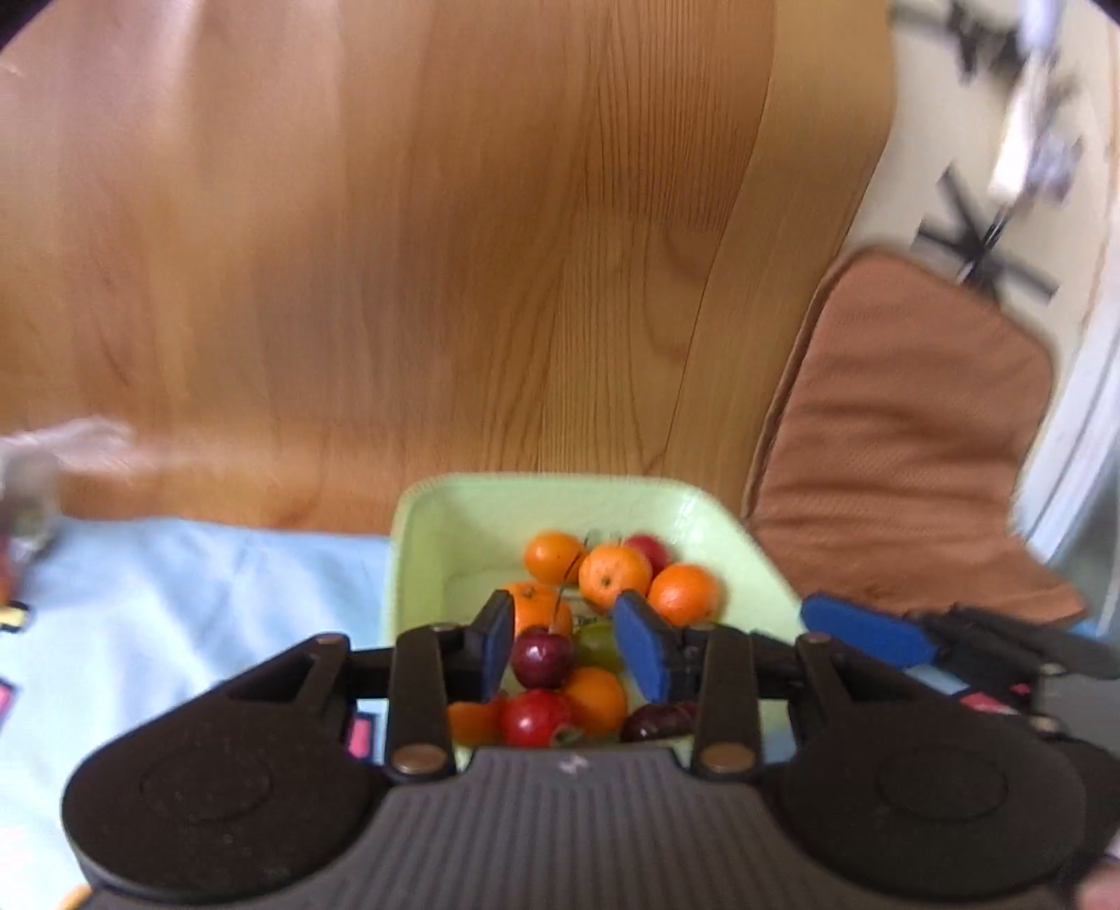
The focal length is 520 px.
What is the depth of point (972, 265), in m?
0.304
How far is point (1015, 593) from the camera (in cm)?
31.6
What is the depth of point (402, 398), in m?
0.310
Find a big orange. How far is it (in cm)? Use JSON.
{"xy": [612, 570], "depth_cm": 25.7}
